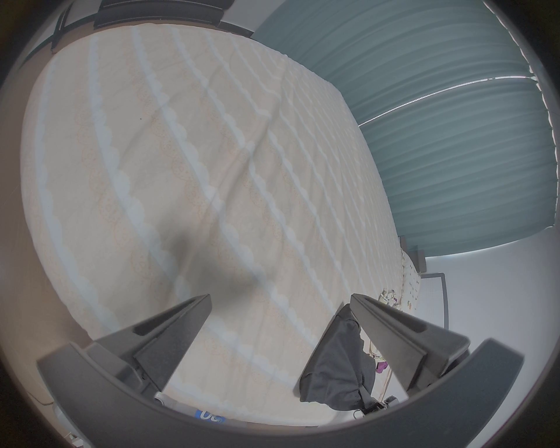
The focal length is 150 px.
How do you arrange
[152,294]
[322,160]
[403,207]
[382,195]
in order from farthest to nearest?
[403,207]
[382,195]
[322,160]
[152,294]

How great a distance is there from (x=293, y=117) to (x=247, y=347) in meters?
0.412

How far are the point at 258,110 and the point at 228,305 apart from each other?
0.943 ft

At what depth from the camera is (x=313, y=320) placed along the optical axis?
22.3cm

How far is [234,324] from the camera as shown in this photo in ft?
0.458

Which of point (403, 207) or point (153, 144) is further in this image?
point (403, 207)

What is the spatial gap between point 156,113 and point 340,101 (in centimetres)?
104.0

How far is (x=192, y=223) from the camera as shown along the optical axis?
13.2 centimetres

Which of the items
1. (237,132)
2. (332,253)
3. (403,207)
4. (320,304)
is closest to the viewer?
(237,132)

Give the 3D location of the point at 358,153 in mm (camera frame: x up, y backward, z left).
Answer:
(327, -615, -372)

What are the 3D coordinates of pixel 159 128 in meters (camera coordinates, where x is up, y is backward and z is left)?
(0.099, -0.116, 0.123)

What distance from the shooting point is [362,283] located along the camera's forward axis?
0.390 m

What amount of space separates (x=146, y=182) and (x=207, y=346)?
6.49 inches

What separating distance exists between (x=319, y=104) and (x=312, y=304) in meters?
0.598

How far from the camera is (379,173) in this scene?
4.207ft

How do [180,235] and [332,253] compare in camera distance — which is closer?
[180,235]

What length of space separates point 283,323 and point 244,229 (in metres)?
0.136

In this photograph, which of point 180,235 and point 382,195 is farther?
point 382,195

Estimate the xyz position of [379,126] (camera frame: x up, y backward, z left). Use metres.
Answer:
(0.868, -1.046, -0.896)

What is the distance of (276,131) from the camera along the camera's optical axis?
0.240 metres

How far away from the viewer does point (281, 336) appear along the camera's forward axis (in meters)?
0.175

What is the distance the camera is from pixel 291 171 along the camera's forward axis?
0.248m

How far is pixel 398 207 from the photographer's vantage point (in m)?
1.335
